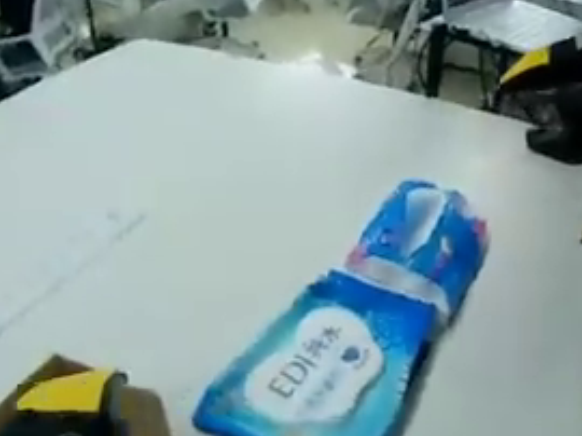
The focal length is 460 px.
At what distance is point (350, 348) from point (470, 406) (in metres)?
0.10

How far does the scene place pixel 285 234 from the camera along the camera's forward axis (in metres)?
0.48

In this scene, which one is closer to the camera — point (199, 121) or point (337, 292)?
point (337, 292)

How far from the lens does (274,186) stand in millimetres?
543

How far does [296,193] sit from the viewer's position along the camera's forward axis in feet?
1.74

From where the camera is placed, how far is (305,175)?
557 millimetres

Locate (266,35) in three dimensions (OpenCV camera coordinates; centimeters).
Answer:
(-23.9, -146.6, 350.5)

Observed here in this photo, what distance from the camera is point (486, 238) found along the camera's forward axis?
1.406ft

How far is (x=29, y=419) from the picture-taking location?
0.264 ft

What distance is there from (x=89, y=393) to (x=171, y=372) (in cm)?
27.9

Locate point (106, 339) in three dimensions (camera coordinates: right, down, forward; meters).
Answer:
(-0.170, 0.111, 0.380)

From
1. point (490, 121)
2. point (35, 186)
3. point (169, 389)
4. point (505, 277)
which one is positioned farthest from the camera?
point (490, 121)

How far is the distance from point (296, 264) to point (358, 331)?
121 mm

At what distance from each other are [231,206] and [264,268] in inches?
4.32

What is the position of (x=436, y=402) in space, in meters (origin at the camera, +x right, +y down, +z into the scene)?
(0.104, 0.143, 0.313)

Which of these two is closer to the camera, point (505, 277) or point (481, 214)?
point (505, 277)

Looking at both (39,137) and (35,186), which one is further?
(39,137)

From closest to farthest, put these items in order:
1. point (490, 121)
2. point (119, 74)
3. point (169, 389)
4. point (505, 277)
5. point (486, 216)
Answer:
point (169, 389), point (505, 277), point (486, 216), point (490, 121), point (119, 74)

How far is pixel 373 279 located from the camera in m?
0.37

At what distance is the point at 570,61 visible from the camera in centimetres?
22.9

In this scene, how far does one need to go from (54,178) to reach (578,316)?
661 millimetres

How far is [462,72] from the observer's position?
8.729 feet

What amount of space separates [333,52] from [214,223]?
2.93 m
